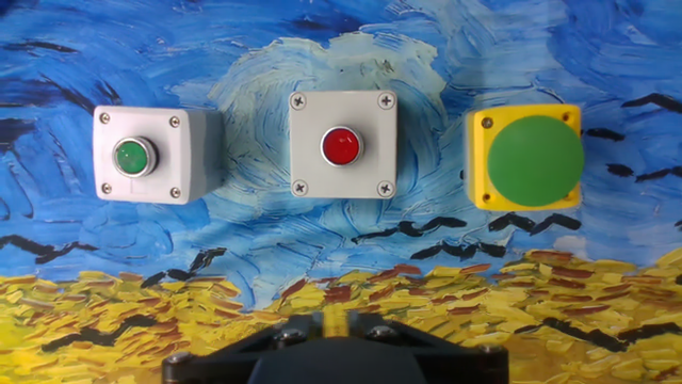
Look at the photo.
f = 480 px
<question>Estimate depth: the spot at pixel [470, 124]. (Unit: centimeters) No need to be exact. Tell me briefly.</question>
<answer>The distance between the lens and the spot at pixel [470, 124] is 36 cm.</answer>
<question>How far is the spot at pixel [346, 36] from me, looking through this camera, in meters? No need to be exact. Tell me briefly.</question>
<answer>The spot at pixel [346, 36] lies at roughly 0.39 m from the camera.</answer>
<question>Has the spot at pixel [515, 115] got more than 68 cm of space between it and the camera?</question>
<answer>Nope.</answer>
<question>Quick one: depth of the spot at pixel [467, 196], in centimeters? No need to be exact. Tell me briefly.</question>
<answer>From the viewpoint of this photo, the spot at pixel [467, 196] is 40 cm away.</answer>
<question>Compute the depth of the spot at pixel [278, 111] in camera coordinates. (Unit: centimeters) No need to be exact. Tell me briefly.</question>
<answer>From the lens, the spot at pixel [278, 111] is about 40 cm away.</answer>
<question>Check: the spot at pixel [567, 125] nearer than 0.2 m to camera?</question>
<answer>Nope.</answer>
